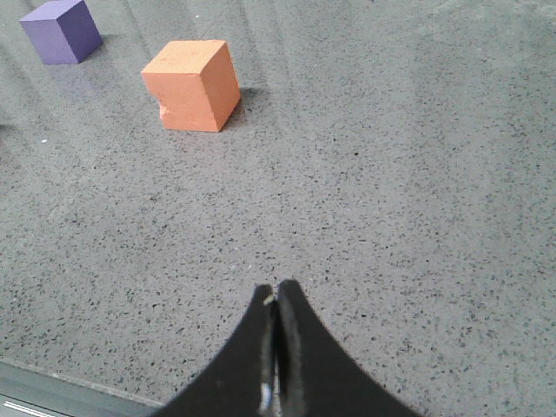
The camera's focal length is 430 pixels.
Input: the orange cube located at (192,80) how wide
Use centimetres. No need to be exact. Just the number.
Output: 9
